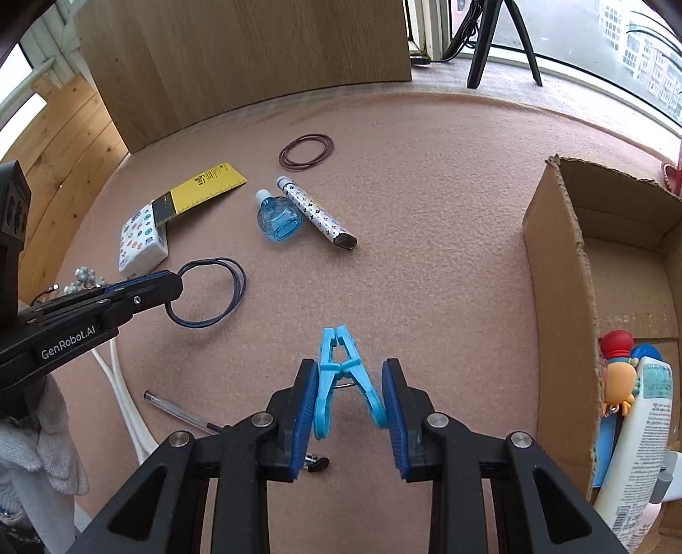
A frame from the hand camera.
I'd like to know the distance between the light blue clothes peg at 341,372 and the open cardboard box at 560,271. (in centimetres)
Answer: 11.5 cm
I'd like to know the distance between the spot at 241,85 and the spot at 327,195. (in centimetres)
Answer: 28.2 cm
I'd like to know the distance between the spot at 166,186 and the spot at 383,318. (in centimetres)
Answer: 31.2 cm
I'd like to know the distance between the spot at 241,296 and the spot at 333,72. (in centimetres)
Answer: 31.4 cm
Estimate depth: the spot at 166,186. (in centimetres)
Answer: 29.0 cm
